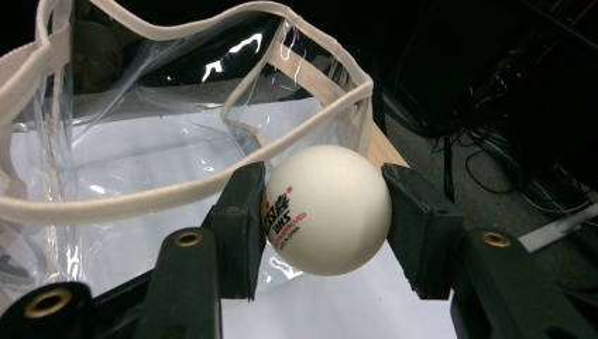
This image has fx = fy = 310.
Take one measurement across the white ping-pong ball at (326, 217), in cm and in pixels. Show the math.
Actual size ≈ 3.7 cm
Opposite edges: (326, 146), (326, 274)
Size in pixels = 274 - 146 = 128 px
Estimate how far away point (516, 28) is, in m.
1.23
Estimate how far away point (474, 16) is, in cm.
120.5
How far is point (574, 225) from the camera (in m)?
1.27
